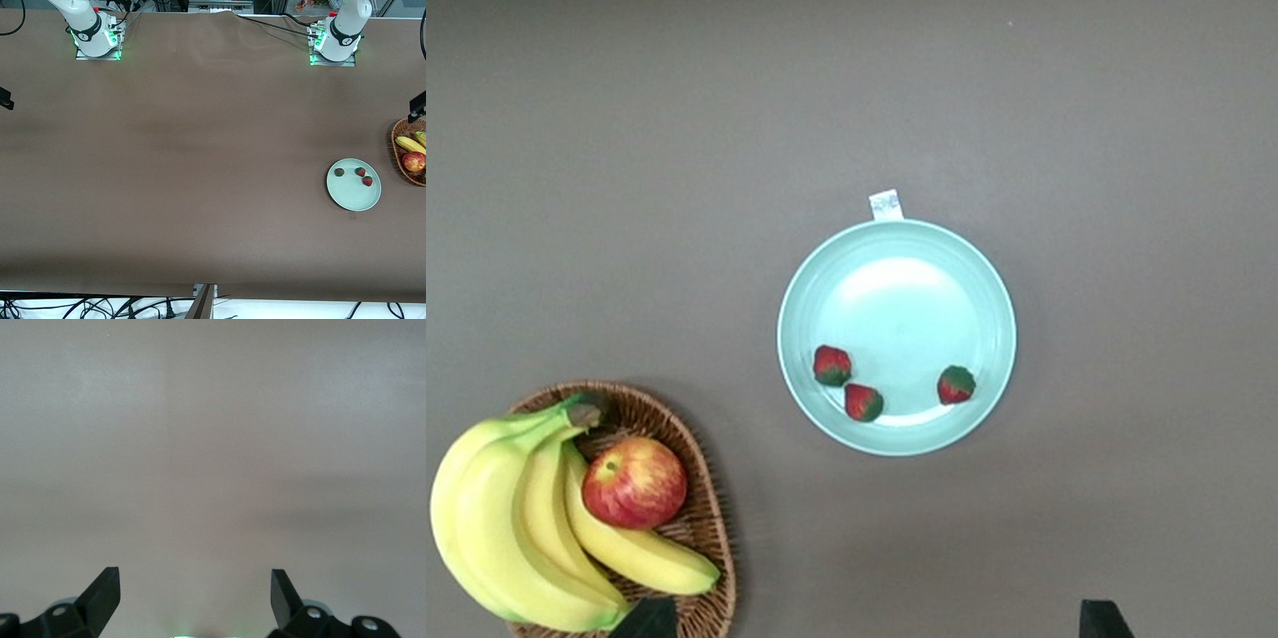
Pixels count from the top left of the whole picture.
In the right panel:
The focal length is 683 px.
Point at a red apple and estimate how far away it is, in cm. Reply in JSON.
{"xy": [634, 481], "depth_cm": 52.5}
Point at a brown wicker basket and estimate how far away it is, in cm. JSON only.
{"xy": [700, 612], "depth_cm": 59.0}
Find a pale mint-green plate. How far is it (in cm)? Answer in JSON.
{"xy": [900, 281], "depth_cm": 57.8}
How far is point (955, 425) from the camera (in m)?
0.575
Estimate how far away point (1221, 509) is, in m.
0.597
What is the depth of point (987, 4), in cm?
56.6
